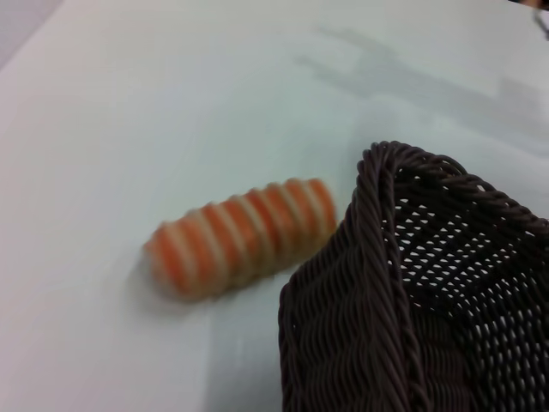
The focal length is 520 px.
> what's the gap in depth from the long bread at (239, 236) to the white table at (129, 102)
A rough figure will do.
117 mm
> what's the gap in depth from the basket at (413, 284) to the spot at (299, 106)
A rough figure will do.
151 mm
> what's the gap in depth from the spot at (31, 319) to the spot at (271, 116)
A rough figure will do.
144 mm
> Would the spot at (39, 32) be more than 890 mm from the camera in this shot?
no
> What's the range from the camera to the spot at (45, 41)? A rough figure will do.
541 mm
